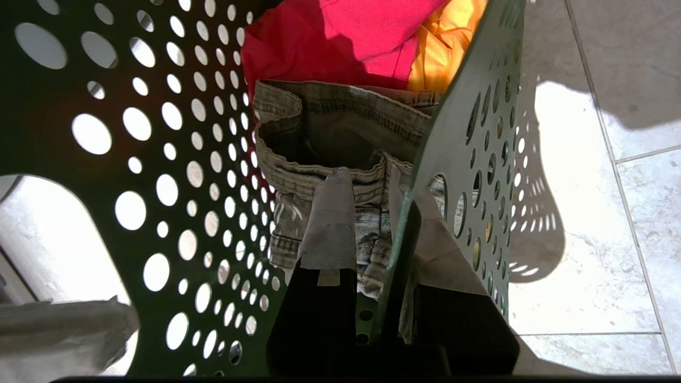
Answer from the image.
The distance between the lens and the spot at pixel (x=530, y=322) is 16.4 in.
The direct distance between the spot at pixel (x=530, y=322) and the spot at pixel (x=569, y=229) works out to 5.4 in.
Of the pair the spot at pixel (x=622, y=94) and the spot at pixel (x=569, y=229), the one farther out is the spot at pixel (x=569, y=229).
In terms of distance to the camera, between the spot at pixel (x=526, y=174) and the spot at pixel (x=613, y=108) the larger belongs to the spot at pixel (x=526, y=174).
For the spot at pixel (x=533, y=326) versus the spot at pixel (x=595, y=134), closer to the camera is the spot at pixel (x=595, y=134).
